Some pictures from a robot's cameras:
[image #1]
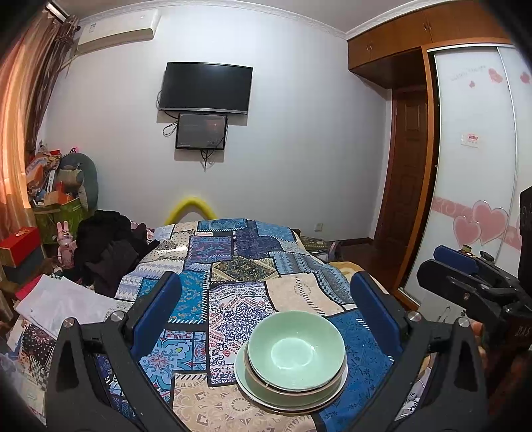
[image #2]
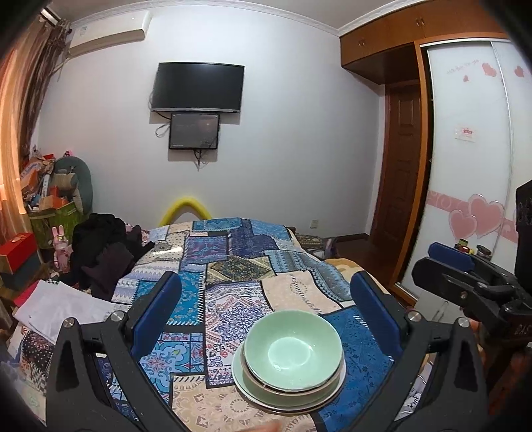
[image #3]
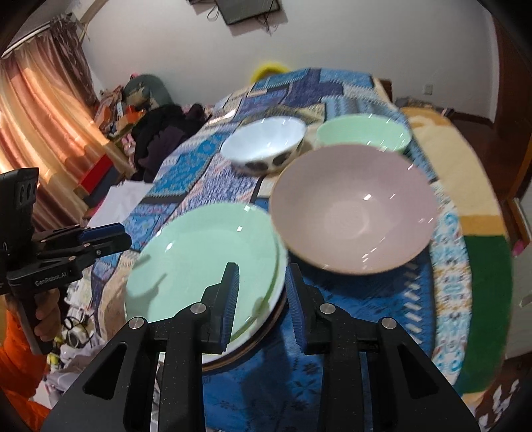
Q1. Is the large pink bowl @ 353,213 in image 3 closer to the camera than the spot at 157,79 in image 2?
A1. Yes

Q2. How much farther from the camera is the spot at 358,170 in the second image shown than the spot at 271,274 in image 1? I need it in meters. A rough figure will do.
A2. 1.45 metres

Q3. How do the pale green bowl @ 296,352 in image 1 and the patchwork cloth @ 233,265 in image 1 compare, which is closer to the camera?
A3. The pale green bowl

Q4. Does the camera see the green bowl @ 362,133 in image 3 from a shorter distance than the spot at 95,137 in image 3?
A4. Yes

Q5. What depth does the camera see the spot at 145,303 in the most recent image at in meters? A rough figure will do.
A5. 0.19 metres

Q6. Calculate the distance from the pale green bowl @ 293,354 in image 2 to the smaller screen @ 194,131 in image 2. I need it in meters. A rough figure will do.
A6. 1.55 metres

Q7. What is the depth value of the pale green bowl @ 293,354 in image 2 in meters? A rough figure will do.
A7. 0.28 metres

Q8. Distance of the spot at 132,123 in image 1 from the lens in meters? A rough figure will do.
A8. 1.29 metres

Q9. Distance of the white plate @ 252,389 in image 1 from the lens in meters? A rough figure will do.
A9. 0.22 metres

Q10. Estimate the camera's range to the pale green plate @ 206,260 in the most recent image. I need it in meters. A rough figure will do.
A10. 0.22 metres

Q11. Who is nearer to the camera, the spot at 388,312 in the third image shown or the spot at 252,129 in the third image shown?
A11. The spot at 388,312 in the third image shown

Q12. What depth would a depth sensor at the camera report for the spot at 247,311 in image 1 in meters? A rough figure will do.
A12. 0.45 metres

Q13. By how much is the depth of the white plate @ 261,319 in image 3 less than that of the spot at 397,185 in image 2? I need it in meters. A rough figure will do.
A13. 1.79 metres

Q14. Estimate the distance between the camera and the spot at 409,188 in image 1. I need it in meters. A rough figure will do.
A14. 1.81 metres

